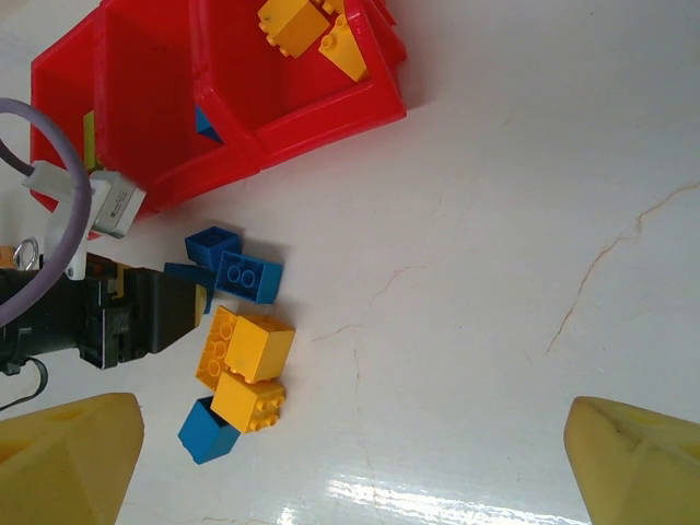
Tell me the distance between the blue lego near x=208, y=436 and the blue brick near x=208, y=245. 14.7 cm
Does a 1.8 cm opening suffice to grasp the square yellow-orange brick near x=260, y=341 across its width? no
